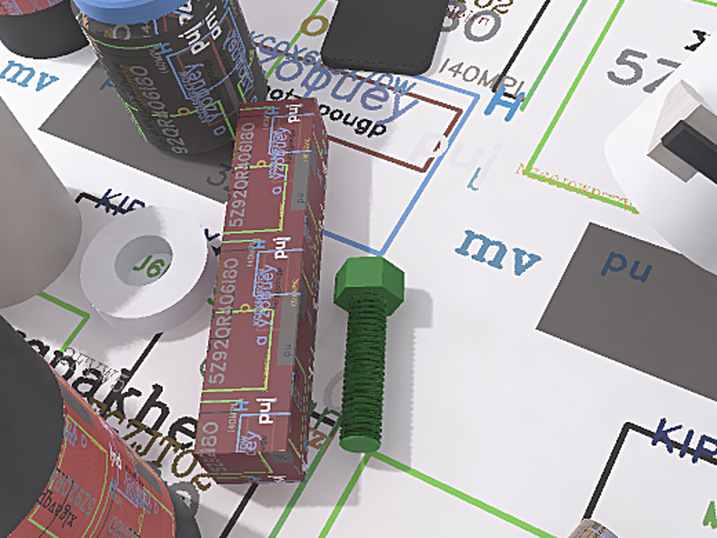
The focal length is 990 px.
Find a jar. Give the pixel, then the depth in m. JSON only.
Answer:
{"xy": [166, 25], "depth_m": 0.500}

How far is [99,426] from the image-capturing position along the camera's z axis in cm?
37.0

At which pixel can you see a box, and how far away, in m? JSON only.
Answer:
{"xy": [266, 298], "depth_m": 0.482}

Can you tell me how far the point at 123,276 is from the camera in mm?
544

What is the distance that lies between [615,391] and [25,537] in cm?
27.3

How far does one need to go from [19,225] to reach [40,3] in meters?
0.172

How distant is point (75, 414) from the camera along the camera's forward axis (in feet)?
1.132

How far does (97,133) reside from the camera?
611 mm

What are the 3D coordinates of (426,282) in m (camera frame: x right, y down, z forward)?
(0.036, 0.007, 0.518)

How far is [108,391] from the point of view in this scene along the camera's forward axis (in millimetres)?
516

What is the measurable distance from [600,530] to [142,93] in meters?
0.324

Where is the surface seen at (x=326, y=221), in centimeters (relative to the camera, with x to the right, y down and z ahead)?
(-1.8, -2.6, 54.8)

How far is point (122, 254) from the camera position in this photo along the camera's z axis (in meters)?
0.540

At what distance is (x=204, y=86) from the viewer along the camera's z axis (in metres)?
0.539

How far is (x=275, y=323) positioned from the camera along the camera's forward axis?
0.474 m
